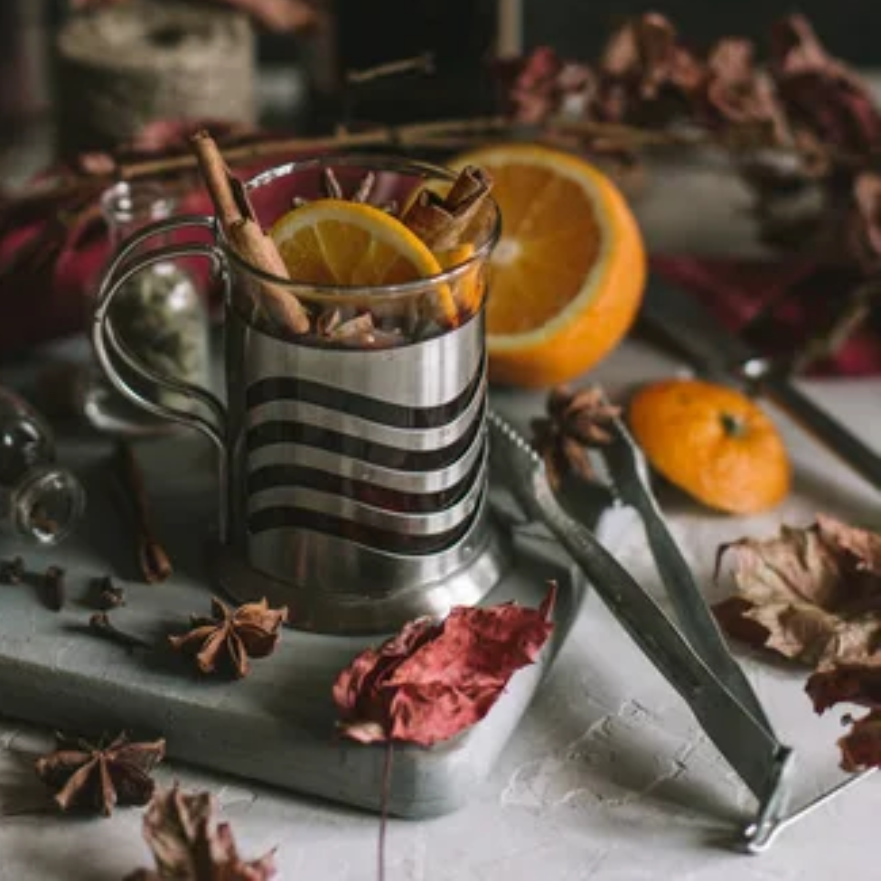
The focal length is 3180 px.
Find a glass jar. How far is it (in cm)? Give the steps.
Pixel: (150, 315)
Edge pixels: (147, 182), (150, 432)
Size in the image = sqrt((150 - 147)^2 + (432 - 182)^2) = 250 px
Real size: about 7.2 cm
Depth = focal length * real size / size in the image = 3180 * 7.2 / 250 = 91.6 cm
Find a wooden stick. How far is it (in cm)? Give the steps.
Pixel: (248, 231)
Edge pixels: (196, 131), (302, 332)
Size in the image = sqrt((302 - 196)^2 + (332 - 131)^2) = 227 px
Real size: about 5.8 cm
Depth = focal length * real size / size in the image = 3180 * 5.8 / 227 = 81.3 cm
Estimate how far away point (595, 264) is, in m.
0.919
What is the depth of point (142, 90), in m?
1.033
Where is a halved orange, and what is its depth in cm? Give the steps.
Pixel: (557, 264)
Edge pixels: (551, 147), (562, 383)
Size in the image = sqrt((562 - 551)^2 + (383 - 147)^2) = 236 px
Real size: about 6.9 cm
Depth = focal length * real size / size in the image = 3180 * 6.9 / 236 = 93.0 cm
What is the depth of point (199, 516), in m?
0.880
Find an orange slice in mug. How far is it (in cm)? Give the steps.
Pixel: (353, 248)
Edge pixels: (275, 226), (448, 291)
Size in the image = sqrt((448 - 275)^2 + (291 - 226)^2) = 185 px
Real size: about 4.8 cm
Depth = focal length * real size / size in the image = 3180 * 4.8 / 185 = 82.5 cm
